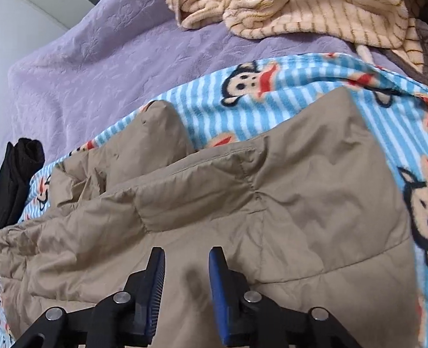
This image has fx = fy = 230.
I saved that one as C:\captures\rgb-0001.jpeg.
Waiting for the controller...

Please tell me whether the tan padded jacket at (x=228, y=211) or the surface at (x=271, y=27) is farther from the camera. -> The surface at (x=271, y=27), by depth.
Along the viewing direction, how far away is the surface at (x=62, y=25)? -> The camera is 175.1 centimetres from the surface at (x=62, y=25).
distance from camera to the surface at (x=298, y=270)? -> About 11.9 centimetres from the camera.
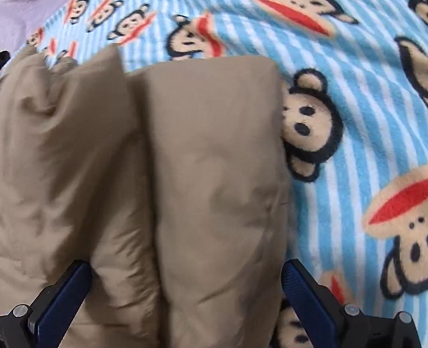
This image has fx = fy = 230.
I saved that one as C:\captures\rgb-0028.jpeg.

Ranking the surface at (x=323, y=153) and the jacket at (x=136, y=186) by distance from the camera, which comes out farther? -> It would be the surface at (x=323, y=153).
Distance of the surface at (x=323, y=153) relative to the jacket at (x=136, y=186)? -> 11.9 centimetres or so.
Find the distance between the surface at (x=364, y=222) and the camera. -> Around 12.0 centimetres.
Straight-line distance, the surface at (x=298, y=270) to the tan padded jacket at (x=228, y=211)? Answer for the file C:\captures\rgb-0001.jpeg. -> That's roughly 6.5 centimetres.
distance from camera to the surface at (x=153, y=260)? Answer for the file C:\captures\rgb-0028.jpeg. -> Somewhere near 10.6 centimetres.
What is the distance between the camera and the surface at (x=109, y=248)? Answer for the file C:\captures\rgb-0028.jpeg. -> About 9.4 centimetres from the camera.
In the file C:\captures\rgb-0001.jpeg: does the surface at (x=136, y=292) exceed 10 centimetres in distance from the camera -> No
